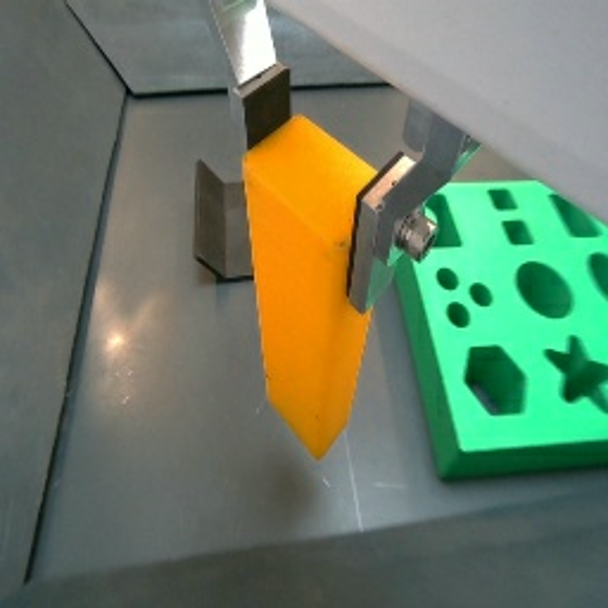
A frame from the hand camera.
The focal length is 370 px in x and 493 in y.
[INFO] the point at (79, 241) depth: 403 millimetres.
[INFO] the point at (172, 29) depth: 556 millimetres.
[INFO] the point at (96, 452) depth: 318 millimetres.
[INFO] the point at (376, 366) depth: 364 millimetres.
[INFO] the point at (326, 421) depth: 223 millimetres.
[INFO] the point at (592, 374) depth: 321 millimetres.
